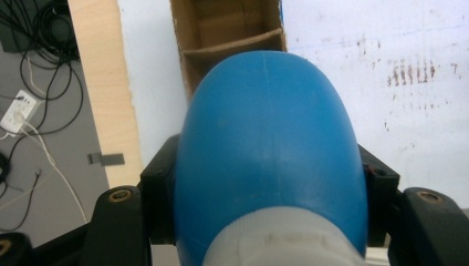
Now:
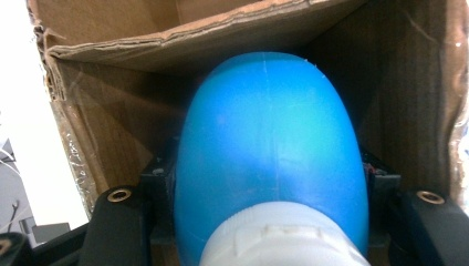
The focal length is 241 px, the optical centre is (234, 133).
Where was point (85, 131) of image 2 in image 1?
[186, 74]
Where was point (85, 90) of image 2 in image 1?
[186, 63]
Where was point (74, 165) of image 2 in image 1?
[184, 83]
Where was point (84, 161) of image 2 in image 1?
[186, 83]
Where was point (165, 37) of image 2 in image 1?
[212, 49]
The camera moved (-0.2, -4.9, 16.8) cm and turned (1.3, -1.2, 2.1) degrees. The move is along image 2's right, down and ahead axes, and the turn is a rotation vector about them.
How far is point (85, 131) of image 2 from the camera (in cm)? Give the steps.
Match in image 1: (186, 74)
Lens distortion: small
Without the rotation = (186, 74) rotated by (-1.3, 1.2, -2.1) degrees = (189, 82)
Shift in x = 189 - 85 = 104 px
Pixels from centre = 189 - 234 = -45 px
Depth = (focal length * move right - pixels from centre * move ahead) / shift = (241 * (-0.2) - (-45) * 16.8) / 104 = (-48.2 - (-756)) / 104 = 707.8 / 104 = 6.8 cm
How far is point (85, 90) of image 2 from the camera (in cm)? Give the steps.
Match in image 1: (186, 63)
Lens distortion: small
Without the rotation = (186, 63) rotated by (-1.3, 1.2, -2.1) degrees = (189, 71)
Shift in x = 189 - 85 = 104 px
Pixels from centre = 189 - 234 = -45 px
Depth = (focal length * move right - pixels from centre * move ahead) / shift = (241 * (-0.2) - (-45) * 16.8) / 104 = (-48.2 - (-756)) / 104 = 707.8 / 104 = 6.8 cm
